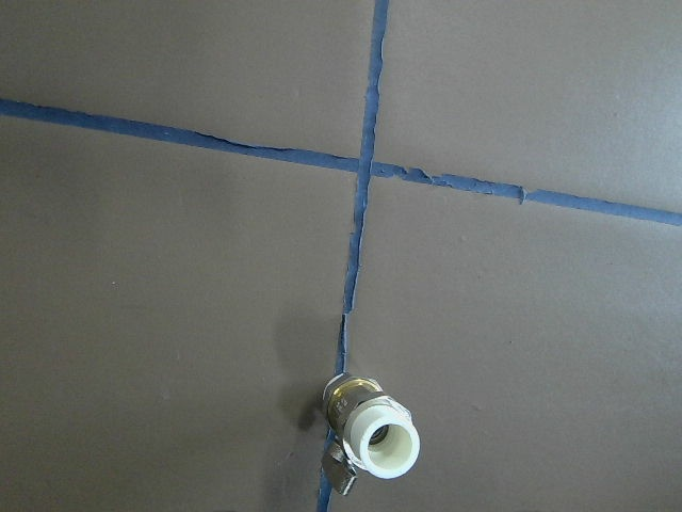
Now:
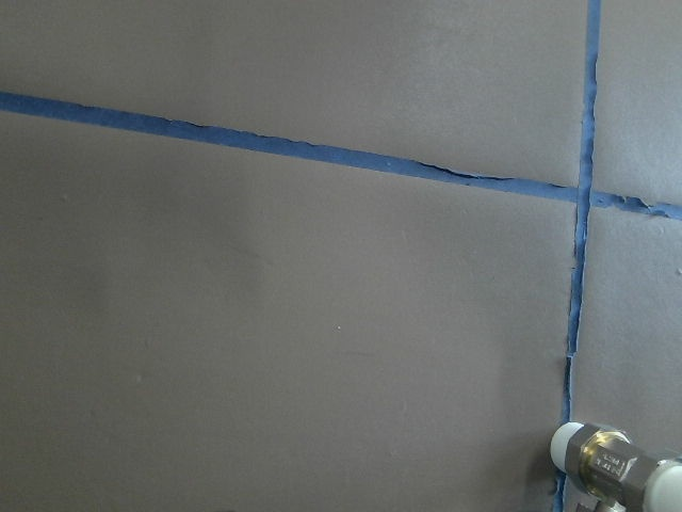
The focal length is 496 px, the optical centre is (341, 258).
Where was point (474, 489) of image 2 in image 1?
[247, 431]
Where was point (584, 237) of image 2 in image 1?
[364, 204]
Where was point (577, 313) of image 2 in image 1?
[353, 274]
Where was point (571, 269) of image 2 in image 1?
[350, 234]
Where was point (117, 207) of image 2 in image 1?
out of view
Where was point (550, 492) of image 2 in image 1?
[323, 436]
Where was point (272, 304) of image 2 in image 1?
[47, 260]
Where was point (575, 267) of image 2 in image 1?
[354, 232]
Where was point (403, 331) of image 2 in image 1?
[178, 287]
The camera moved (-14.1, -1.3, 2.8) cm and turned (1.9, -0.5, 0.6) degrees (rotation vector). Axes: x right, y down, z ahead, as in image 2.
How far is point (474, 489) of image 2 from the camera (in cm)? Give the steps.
Same point in image 1: (247, 431)
Lens distortion: small
With the camera's turn undone = (247, 431) rotated by (-1.9, 0.5, -0.6) degrees = (252, 450)
Parallax in x = 252 − 474 = -222 px
Pixels from centre = 252 − 341 = -89 px
Depth = (focal length × move right − pixels from centre × move ahead) ÷ parallax = (496 × (-14.1) − (-89) × 2.8) ÷ (-222) = (-6993.6 − (-249.2)) ÷ (-222) = -6744.4 ÷ (-222) = 30.4 cm
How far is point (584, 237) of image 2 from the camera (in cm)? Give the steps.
Same point in image 1: (364, 204)
Lens distortion: small
With the camera's turn undone = (364, 204) rotated by (-1.9, 0.5, -0.6) degrees = (368, 220)
Parallax in x = 368 − 584 = -216 px
Pixels from centre = 368 − 341 = 27 px
Depth = (focal length × move right − pixels from centre × move ahead) ÷ parallax = (496 × (-14.1) − 27 × 2.8) ÷ (-216) = (-6993.6 − 75.6) ÷ (-216) = -7069.2 ÷ (-216) = 32.7 cm
